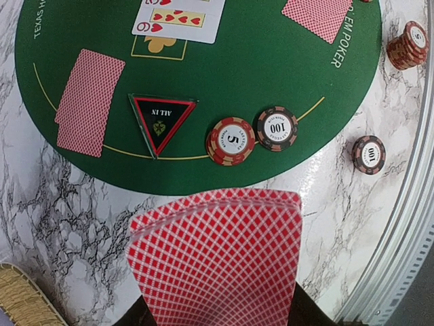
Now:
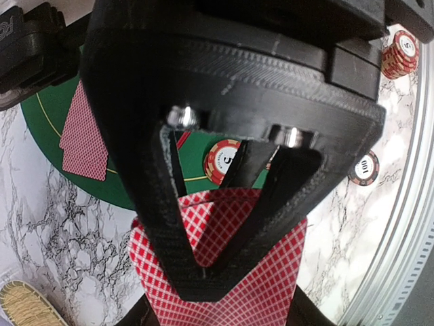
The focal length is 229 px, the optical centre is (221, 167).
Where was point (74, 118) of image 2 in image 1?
[72, 92]
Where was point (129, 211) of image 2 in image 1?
[124, 190]
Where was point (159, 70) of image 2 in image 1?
moved
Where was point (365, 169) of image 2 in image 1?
[371, 157]
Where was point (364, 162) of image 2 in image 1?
[371, 150]
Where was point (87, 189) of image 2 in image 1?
[81, 166]
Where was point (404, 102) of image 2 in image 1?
[411, 93]
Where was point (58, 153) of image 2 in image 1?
[53, 128]
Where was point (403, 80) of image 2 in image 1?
[412, 72]
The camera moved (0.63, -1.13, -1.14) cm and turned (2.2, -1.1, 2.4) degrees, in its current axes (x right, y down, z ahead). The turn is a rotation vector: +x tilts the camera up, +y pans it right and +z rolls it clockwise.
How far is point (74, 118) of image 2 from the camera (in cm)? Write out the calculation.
Match in image 1: (72, 92)
Lens distortion: too large to triangulate
Depth by eye ≈ 22.3 cm
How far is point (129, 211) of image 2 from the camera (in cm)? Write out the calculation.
Match in image 1: (124, 190)
Lens distortion: too large to triangulate
Depth by eye ≈ 23.5 cm
